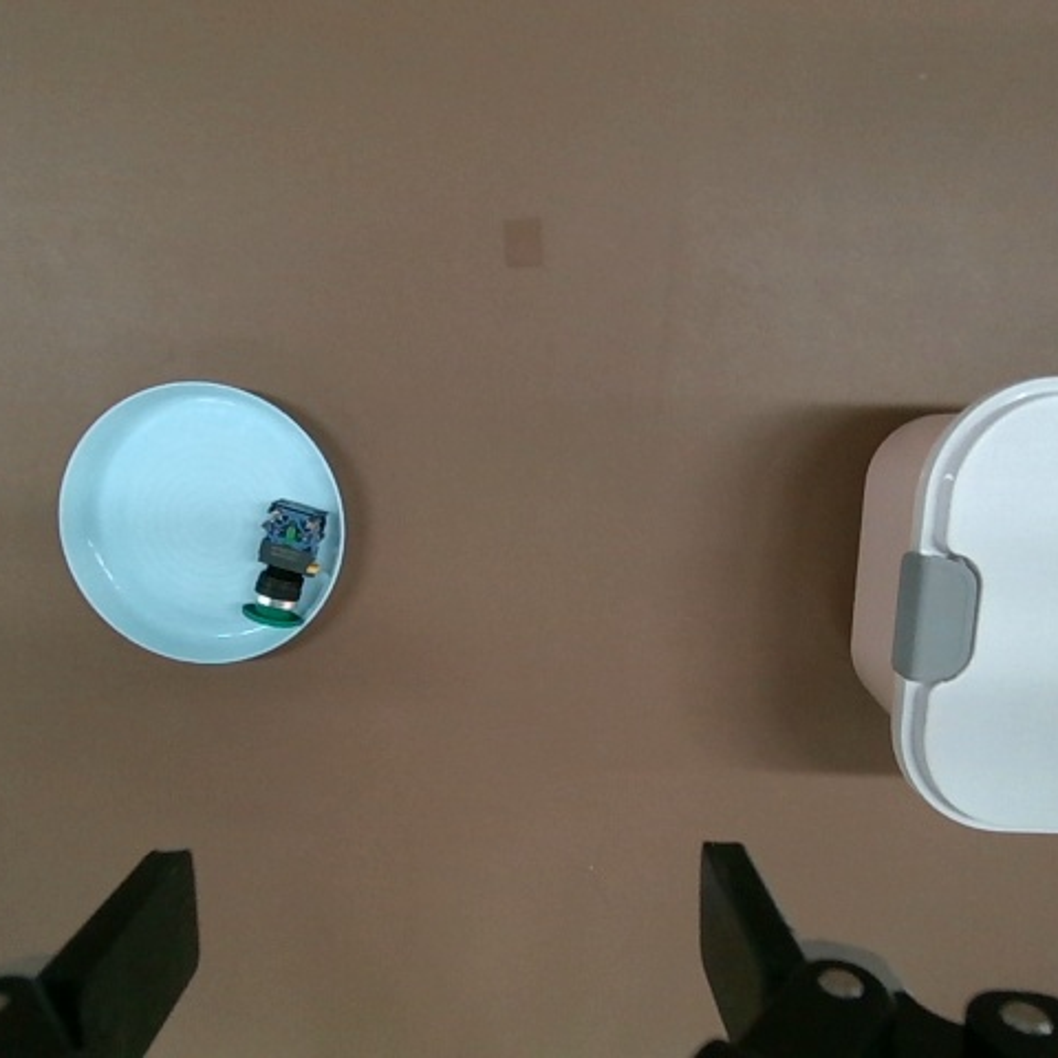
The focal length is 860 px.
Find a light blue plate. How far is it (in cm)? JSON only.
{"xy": [175, 479], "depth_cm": 55.8}
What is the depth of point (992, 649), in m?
0.424
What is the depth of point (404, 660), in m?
0.584
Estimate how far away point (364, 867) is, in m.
0.610
